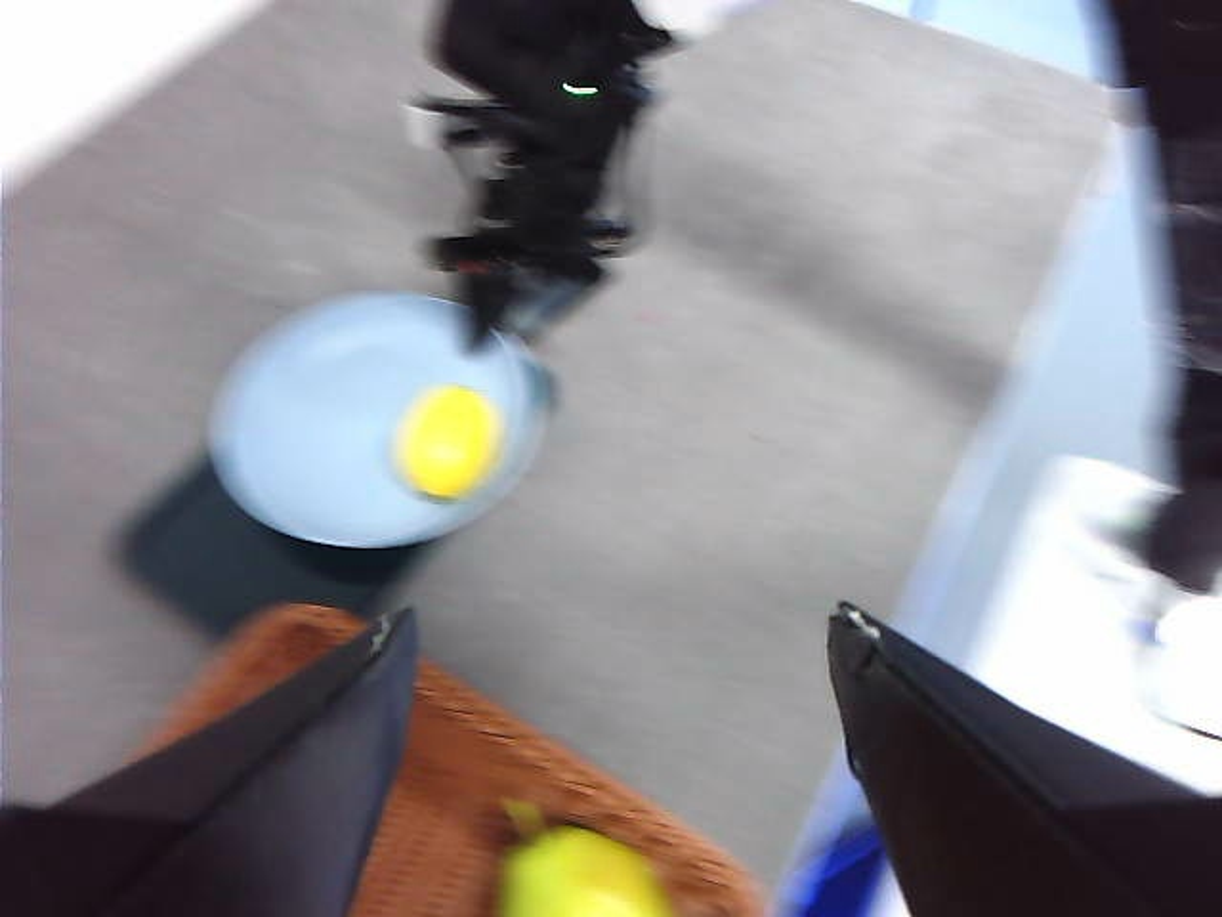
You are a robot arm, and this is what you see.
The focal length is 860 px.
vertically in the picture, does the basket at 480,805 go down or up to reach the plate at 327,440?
up

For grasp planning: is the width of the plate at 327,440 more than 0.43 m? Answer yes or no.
no

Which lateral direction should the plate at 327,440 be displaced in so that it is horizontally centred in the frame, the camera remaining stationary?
right

